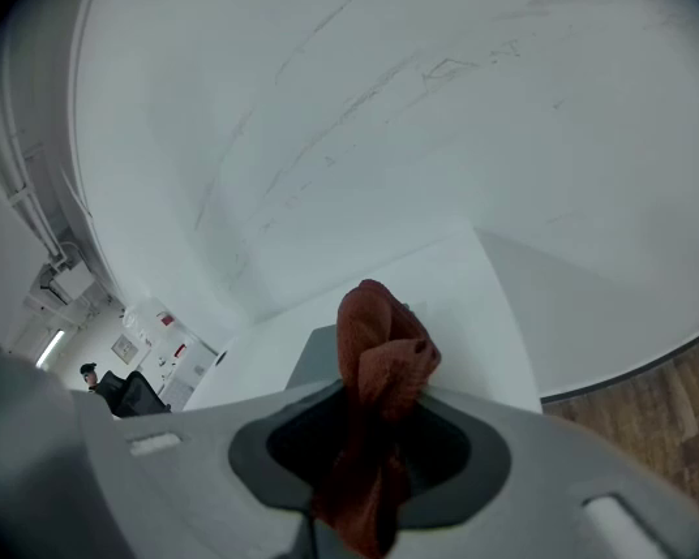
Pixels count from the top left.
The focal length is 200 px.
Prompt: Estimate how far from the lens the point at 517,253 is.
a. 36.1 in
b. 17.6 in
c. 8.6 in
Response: c. 8.6 in

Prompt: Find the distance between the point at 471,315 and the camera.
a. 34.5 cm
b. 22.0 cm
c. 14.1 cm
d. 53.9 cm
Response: c. 14.1 cm

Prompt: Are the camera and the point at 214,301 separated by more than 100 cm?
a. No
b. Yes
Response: a. No

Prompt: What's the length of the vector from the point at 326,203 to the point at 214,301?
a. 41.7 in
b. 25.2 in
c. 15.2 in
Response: b. 25.2 in

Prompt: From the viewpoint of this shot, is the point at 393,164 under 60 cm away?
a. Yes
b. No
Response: a. Yes

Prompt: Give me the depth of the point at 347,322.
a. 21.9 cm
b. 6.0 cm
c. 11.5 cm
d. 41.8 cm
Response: c. 11.5 cm

